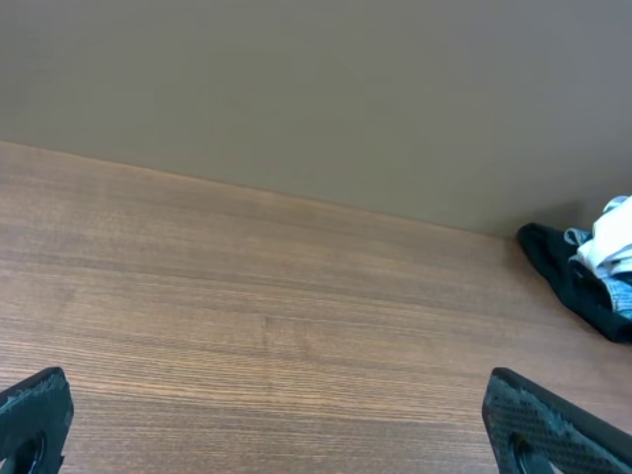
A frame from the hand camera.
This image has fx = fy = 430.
**Question:** Work out how far the plain wall located at column 281, row 79 is from the surface at column 468, row 349. No need to be exact.
**Answer:** 15 in.

**Question:** If I drew a straight line from the surface at column 352, row 173 to the surface at column 204, row 162, how long would it be? No need to be exact.
**Answer:** 8 in.

**Question:** Compute the depth of the surface at column 416, row 125 in camera coordinates. No need to be exact.
**Answer:** 24 in.

**Question:** Camera-to-plain wall located at column 281, row 79 range? No need to be exact.
**Answer:** 21 in.

**Question:** Looking at this photo, would you say the surface at column 468, row 349 is nearer to the camera than the surface at column 627, row 304? Answer yes or no.
**Answer:** Yes.

**Question:** What depth does the camera see the surface at column 320, row 140 at? No need to be exact.
**Answer:** 23 in.

